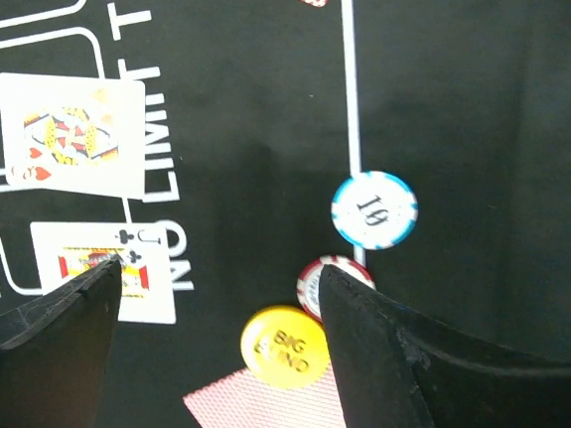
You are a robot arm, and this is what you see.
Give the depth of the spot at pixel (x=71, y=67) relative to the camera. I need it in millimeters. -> 215
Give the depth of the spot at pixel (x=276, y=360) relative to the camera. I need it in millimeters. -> 248
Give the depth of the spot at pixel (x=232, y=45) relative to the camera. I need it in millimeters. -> 208
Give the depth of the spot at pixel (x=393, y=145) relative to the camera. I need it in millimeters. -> 216
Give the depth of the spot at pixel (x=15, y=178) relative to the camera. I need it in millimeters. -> 234
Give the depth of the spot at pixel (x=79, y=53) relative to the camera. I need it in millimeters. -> 213
